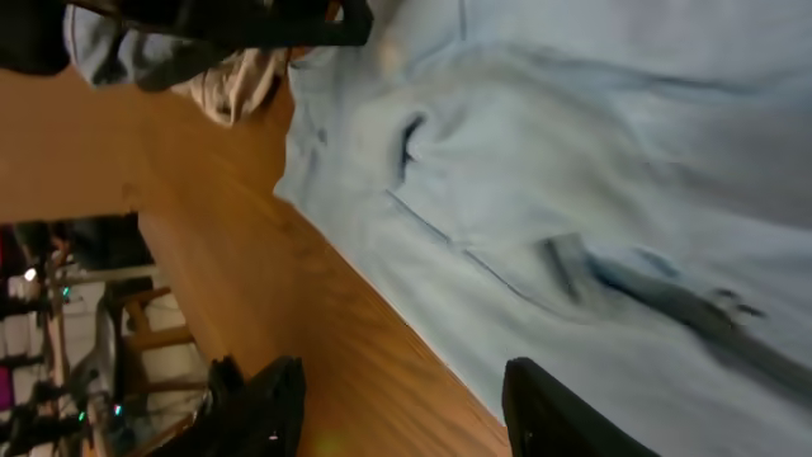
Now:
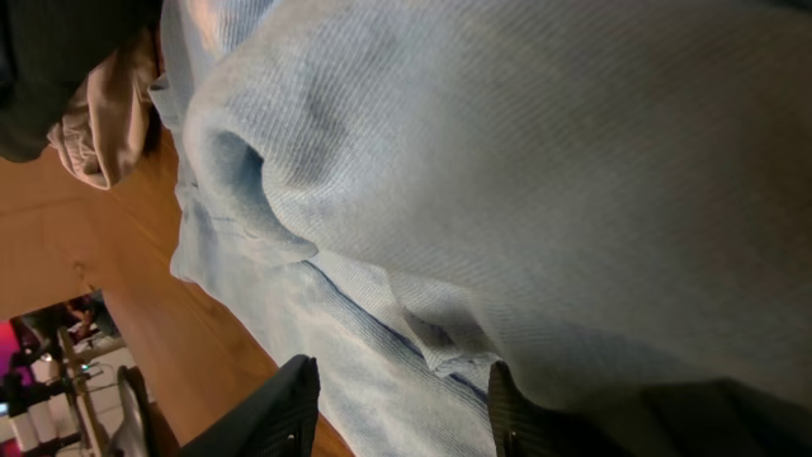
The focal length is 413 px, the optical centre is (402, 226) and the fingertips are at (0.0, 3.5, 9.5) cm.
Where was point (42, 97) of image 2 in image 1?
[207, 52]
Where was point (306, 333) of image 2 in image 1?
[370, 238]
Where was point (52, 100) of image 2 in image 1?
[213, 58]
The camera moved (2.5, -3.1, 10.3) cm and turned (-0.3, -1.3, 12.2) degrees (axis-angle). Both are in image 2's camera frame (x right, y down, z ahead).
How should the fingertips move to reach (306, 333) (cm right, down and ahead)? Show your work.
Match in image 1: (370, 238)
Lens distortion: small
Corrected for the turn = (370, 238) rotated by (0.3, 1.3, -12.2) degrees = (382, 241)
Disparity in y = 241 − 333 = -92 px
Pixels from centre = 241 − 226 = 15 px
Depth = (focal length × move down − pixels from centre × move ahead) ÷ disparity = (413 × (-3.1) − 15 × 10.3) ÷ (-92) = (-1280.3 − 154.5) ÷ (-92) = -1434.8 ÷ (-92) = 15.6 cm
Right of the camera = (x − centre x) × depth ÷ focal length = (306 − 402) × 15.6 ÷ 413 = -3.6 cm
Down from the camera = (y − centre y) × depth ÷ focal length = (333 − 226) × 15.6 ÷ 413 = 4.0 cm
From the fingertips = (right, down, depth) − fingertips = (-3.6, 4.0, 15.6) − (0.0, 3.5, 9.5) = (-3.6, 0.5, 6.1) cm
Between the fingers? no
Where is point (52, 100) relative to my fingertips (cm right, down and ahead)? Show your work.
Match in image 1: (213, 58)
Lens distortion: small
Corrected for the turn = (213, 58) rotated by (0.3, 1.3, -12.2) degrees = (193, 100)
Disparity in x = 193 − 52 = 141 px
Pixels from centre = 193 − 402 = -209 px
Depth = (focal length × move right − pixels from centre × move ahead) ÷ disparity = (413 × 2.5 − (-209) × 10.3) ÷ 141 = (1032.5 − (-2152.7)) ÷ 141 = 3185.2 ÷ 141 = 22.6 cm
Right of the camera ≈ -19.4 cm
Down from the camera ≈ -7.0 cm
From the fingertips = (right, down, depth) − fingertips = (-19.4, -7.0, 22.6) − (0.0, 3.5, 9.5) = (-19.4, -10.5, 13.1) cm
Between the fingers? no
